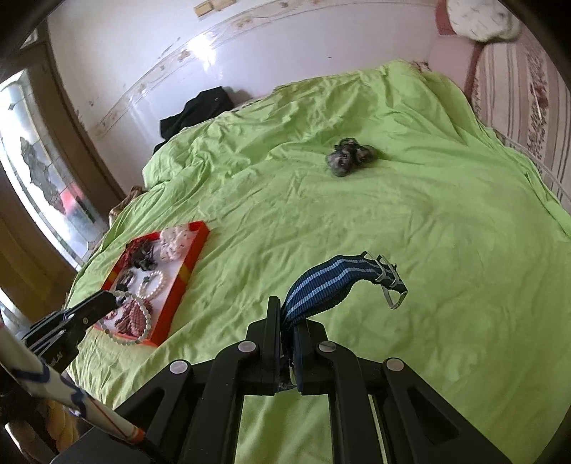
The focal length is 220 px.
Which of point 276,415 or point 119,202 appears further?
point 119,202

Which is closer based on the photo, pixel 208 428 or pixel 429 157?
pixel 208 428

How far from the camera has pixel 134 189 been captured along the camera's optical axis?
86.5 centimetres

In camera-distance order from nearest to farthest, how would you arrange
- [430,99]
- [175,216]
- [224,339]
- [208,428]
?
[208,428], [224,339], [430,99], [175,216]

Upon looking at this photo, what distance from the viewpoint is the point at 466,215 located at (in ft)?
0.765

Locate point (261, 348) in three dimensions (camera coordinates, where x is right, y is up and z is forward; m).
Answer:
(-0.008, -0.040, 0.079)

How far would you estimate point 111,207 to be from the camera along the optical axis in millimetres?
1055

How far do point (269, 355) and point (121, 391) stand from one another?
0.333 meters

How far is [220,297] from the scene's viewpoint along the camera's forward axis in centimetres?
30.1

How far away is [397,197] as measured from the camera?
1.042 feet

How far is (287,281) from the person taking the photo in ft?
0.945

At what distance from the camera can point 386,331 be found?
0.625 feet

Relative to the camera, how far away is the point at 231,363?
68mm

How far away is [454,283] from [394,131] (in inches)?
13.91

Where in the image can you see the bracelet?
[143, 321]

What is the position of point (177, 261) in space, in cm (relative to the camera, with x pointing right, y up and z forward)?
(-20.4, -3.0, 39.6)

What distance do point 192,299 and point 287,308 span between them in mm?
260

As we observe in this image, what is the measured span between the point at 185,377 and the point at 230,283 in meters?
0.255
